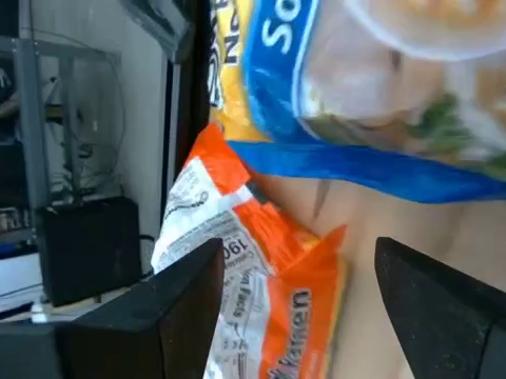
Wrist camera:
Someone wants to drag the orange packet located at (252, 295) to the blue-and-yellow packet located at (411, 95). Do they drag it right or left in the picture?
Right
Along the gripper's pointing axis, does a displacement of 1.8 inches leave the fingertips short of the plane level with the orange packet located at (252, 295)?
No
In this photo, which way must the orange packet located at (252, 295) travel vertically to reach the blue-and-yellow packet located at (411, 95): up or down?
Up
